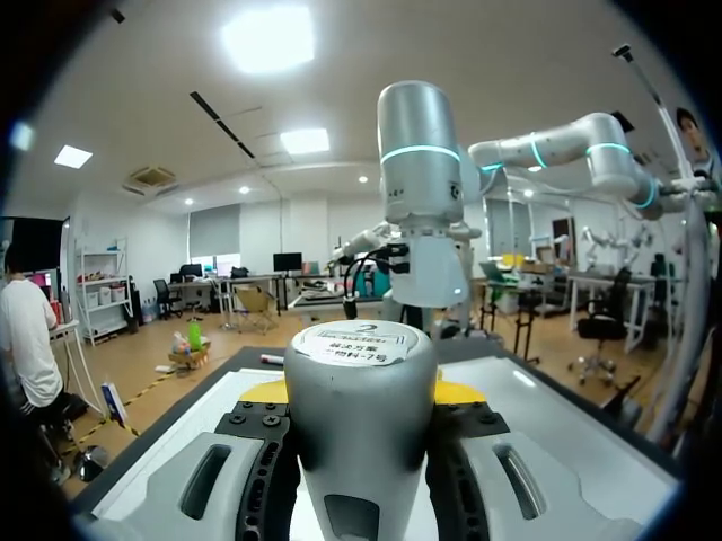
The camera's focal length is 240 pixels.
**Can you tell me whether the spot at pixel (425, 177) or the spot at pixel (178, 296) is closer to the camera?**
the spot at pixel (425, 177)

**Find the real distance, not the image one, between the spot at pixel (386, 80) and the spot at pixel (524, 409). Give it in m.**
2.48 m

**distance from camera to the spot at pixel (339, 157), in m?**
3.41 m

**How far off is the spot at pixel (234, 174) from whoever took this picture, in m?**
3.36 m

